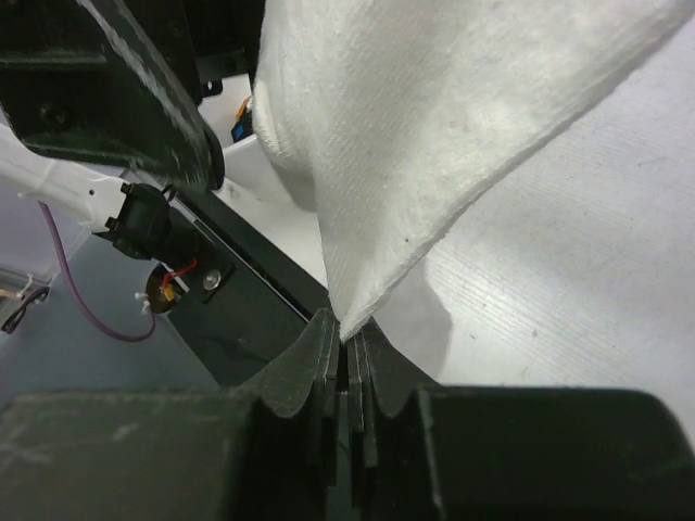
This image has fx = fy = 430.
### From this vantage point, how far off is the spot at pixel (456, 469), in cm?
Approx. 3.0 centimeters

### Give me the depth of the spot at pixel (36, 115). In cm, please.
Approx. 11.9 centimeters

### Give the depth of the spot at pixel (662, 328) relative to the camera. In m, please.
Approx. 0.354 meters

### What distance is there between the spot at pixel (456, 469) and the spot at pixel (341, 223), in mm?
Approx. 93 millimeters

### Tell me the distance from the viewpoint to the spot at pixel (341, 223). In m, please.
Approx. 0.120 meters

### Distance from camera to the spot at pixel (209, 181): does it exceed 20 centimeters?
No

